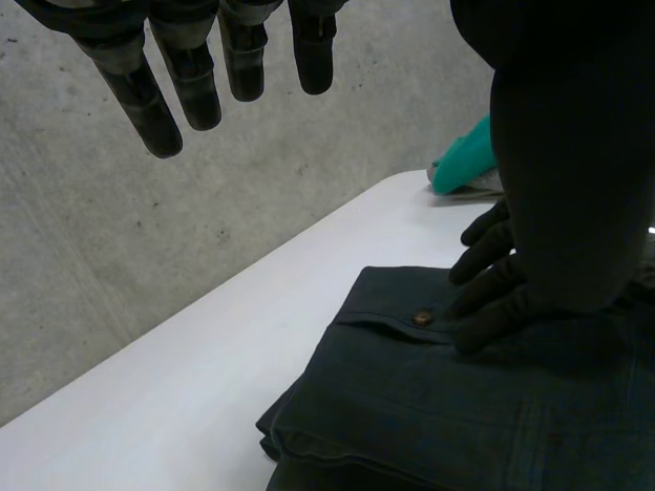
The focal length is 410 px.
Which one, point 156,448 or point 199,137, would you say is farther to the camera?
point 199,137

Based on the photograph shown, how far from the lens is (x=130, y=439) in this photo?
38.7cm

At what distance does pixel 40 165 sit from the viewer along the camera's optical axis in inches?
21.37

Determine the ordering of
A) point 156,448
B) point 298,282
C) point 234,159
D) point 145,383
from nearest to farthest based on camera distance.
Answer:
point 156,448 → point 145,383 → point 298,282 → point 234,159

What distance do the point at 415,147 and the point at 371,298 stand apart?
0.770m

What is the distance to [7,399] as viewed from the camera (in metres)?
0.530

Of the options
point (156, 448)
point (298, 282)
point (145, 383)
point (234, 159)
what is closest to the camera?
point (156, 448)

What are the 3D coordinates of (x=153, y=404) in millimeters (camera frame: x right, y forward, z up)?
(-183, 429, -167)

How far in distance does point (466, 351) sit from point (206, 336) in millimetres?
380

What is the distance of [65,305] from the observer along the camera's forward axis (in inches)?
22.32

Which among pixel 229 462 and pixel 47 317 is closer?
pixel 229 462

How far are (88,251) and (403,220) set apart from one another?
0.465 m

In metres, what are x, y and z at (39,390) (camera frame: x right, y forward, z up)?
(-0.390, 0.551, -0.197)

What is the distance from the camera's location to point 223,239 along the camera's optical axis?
2.327ft

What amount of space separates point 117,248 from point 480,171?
529 millimetres

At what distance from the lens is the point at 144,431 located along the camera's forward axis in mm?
390

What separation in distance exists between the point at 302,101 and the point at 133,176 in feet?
1.155

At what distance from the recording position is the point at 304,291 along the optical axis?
21.47 inches

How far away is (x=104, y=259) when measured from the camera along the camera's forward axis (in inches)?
23.45

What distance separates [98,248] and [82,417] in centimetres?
23.5

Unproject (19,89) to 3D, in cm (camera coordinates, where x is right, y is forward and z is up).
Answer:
(-39.5, 52.6, 20.0)

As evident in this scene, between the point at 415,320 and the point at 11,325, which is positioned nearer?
the point at 415,320

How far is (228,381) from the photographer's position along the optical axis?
16.31 inches
